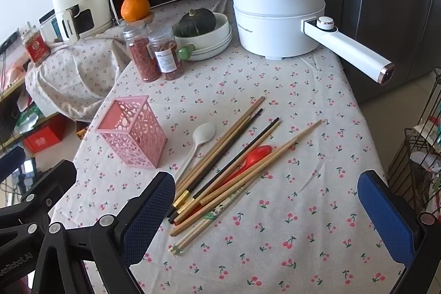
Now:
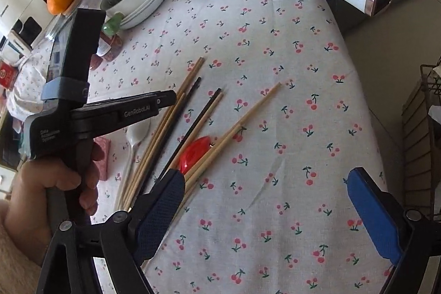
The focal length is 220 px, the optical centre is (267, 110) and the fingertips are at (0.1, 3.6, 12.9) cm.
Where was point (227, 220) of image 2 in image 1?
[282, 200]
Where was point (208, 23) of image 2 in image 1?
[266, 75]
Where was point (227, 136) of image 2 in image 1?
[285, 146]
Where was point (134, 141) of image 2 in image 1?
[199, 141]
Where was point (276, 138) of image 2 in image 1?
[318, 150]
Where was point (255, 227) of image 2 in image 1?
[304, 204]
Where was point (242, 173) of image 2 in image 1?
[295, 170]
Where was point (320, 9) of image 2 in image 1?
[344, 82]
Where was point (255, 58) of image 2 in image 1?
[302, 104]
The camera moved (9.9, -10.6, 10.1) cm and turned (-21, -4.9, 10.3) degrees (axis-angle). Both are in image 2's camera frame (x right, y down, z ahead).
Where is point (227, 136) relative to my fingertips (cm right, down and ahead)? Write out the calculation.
Match in image 1: (285, 146)
Lens distortion: small
With the camera's turn undone = (285, 146) rotated by (21, 4.9, -10.3) degrees = (303, 59)
Disparity in y = 59 − 136 = -77 px
Pixels from centre = 59 − 110 = -51 px
Depth = (focal length × move down − pixels from centre × move ahead) ÷ disparity = (220 × (-10.6) − (-51) × 10.1) ÷ (-77) = (-2332 − (-515.1)) ÷ (-77) = -1816.9 ÷ (-77) = 23.6 cm
Right of the camera = (x − centre x) × depth ÷ focal length = (227 − 267) × 23.6 ÷ 220 = -4.3 cm
Down from the camera = (y − centre y) × depth ÷ focal length = (136 − 110) × 23.6 ÷ 220 = 2.8 cm
From the fingertips = (right, down, depth) − fingertips = (-4.3, 2.8, 23.6) − (0.1, 3.6, 12.9) = (-4.4, -0.8, 10.7) cm
Between the fingers? no
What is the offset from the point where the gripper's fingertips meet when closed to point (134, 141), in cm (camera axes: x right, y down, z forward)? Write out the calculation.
Match in image 1: (199, 141)
Lens distortion: too large to triangulate
Depth ≈ 25.7 cm
Right of the camera ≈ -18.0 cm
Down from the camera ≈ 4.1 cm
From the fingertips = (right, down, depth) − fingertips = (-18.0, 4.1, 25.7) − (0.1, 3.6, 12.9) = (-18.1, 0.5, 12.8) cm
Between the fingers? no
